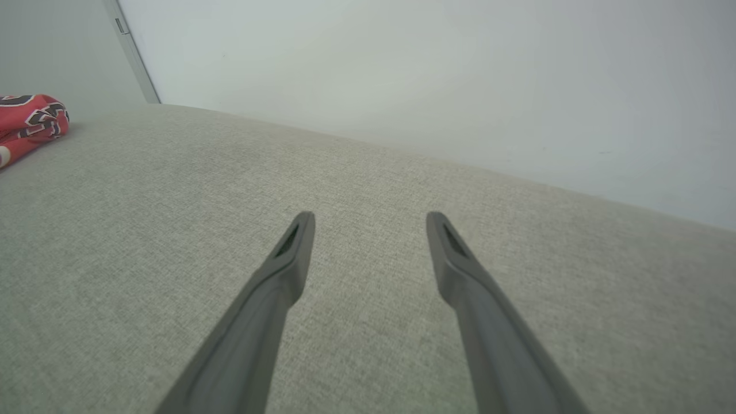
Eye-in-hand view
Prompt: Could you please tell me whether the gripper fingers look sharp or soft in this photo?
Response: The gripper fingers look rather soft and slightly out of focus.

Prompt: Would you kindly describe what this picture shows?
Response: Two grey gripper fingers reach over a mostly bare, greyish textured surface beside a pale wall, with a red item with black and white markings at the left edge.

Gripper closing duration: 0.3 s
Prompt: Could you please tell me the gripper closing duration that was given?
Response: The gripper closing duration given is 0.3 s.

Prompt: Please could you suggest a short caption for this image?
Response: Gripper over a nearly empty surface

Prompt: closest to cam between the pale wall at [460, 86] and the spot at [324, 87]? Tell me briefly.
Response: Looks like the pale wall at [460, 86].

